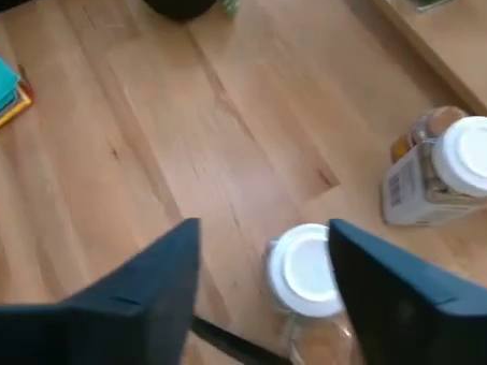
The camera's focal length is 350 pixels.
pointing at the round white plastic jar cap near (481, 151): required horizontal and vertical move
[millimeters] Reply in plain English.
Just 124 mm to the right and 0 mm up.
How far to go forward till I'm level with the round white plastic jar cap near (481, 151), in millimeters? Reply in plain English.
Around 83 mm to go.
